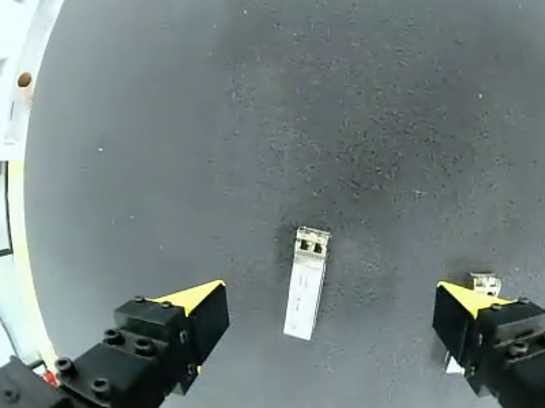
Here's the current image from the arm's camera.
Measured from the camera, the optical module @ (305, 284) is 12.9 cm away.
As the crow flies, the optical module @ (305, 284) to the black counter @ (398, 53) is 11.6 cm.
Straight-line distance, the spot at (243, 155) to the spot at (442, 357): 14.8 cm.
